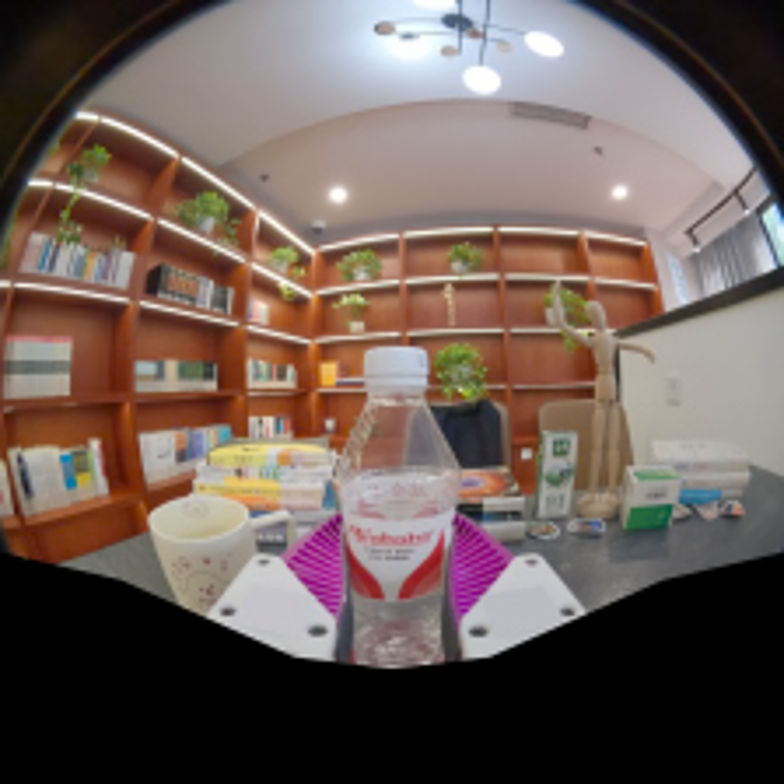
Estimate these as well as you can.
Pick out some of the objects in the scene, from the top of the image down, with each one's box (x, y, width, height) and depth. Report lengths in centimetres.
- green potted plant: [175, 192, 63, 53], 122.8 cm
- green potted plant: [448, 242, 35, 34], 216.8 cm
- green potted plant: [270, 245, 34, 31], 211.7 cm
- green potted plant: [336, 248, 46, 32], 235.2 cm
- wooden mannequin figure: [553, 280, 101, 238], 36.8 cm
- green potted plant: [542, 287, 50, 67], 194.9 cm
- green potted plant: [332, 294, 36, 38], 243.5 cm
- green potted plant: [434, 343, 52, 59], 218.2 cm
- black office chair: [430, 399, 81, 70], 97.9 cm
- green white box: [536, 430, 42, 88], 39.1 cm
- white mug: [147, 494, 109, 122], 14.8 cm

